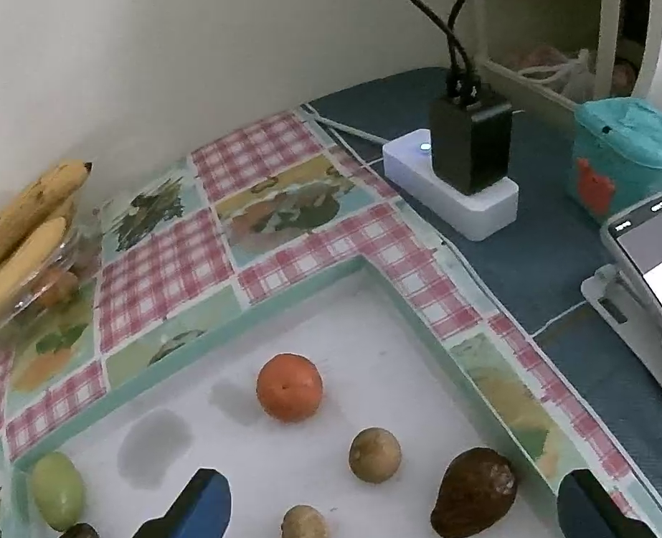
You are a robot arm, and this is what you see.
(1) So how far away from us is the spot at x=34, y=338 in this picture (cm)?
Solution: 35.4 cm
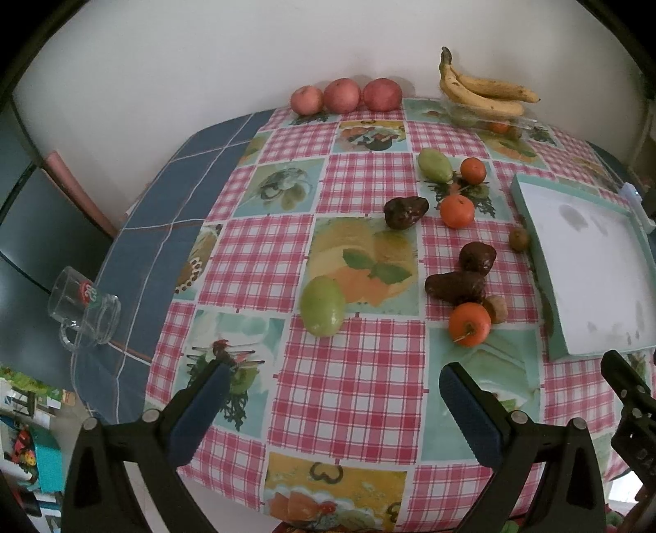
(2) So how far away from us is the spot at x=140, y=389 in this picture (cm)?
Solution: 22.5 cm
